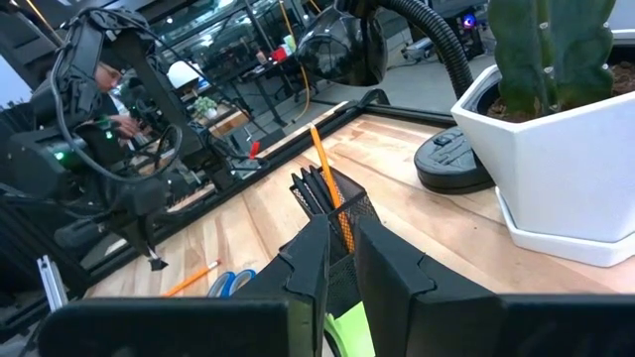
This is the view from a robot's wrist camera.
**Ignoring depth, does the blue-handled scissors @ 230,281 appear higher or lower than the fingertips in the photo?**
Lower

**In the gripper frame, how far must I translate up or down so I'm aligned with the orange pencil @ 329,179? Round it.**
Down: 8 cm

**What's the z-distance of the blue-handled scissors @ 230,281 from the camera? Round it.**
Roughly 44 cm

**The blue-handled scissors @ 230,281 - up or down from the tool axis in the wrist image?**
Down

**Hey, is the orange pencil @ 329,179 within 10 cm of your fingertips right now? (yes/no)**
No

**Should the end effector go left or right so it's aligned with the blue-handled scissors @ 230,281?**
Left

